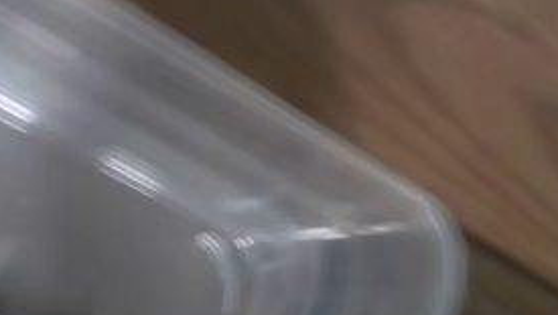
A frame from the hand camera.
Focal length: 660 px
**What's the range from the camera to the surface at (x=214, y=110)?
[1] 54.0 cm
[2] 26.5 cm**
2

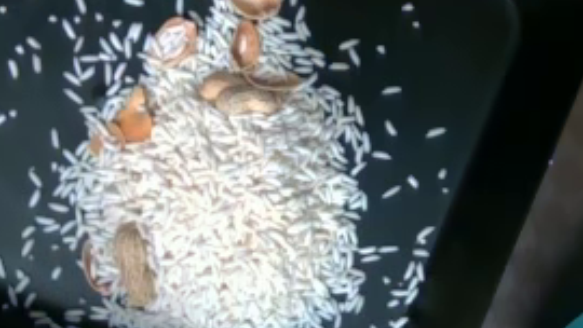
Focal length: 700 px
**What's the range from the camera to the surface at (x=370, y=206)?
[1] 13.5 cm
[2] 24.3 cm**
2

